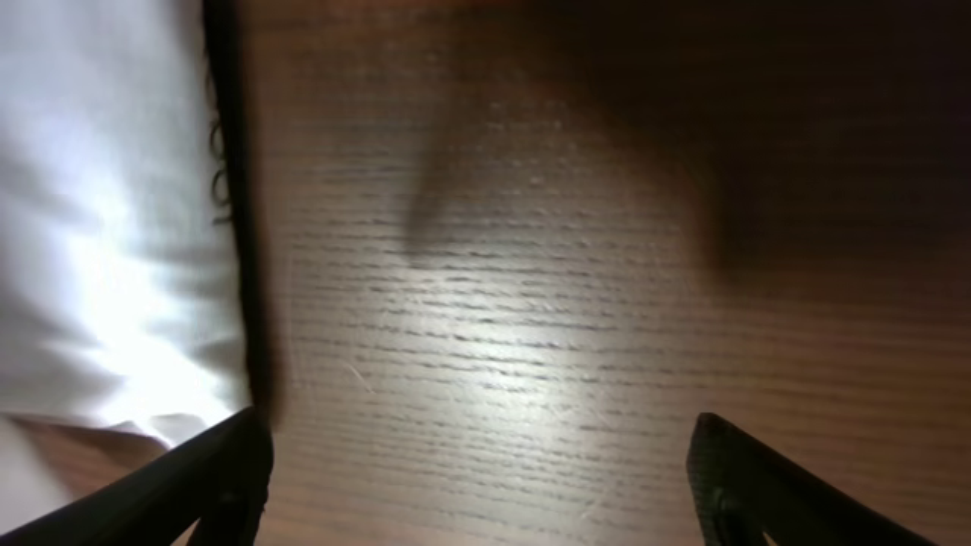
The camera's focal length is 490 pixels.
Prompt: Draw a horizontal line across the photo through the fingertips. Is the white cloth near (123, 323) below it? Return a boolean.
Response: False

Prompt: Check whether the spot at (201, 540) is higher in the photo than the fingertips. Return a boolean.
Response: False

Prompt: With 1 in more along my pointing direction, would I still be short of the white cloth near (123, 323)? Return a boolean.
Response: True

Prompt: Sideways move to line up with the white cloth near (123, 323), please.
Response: 11.0 cm left

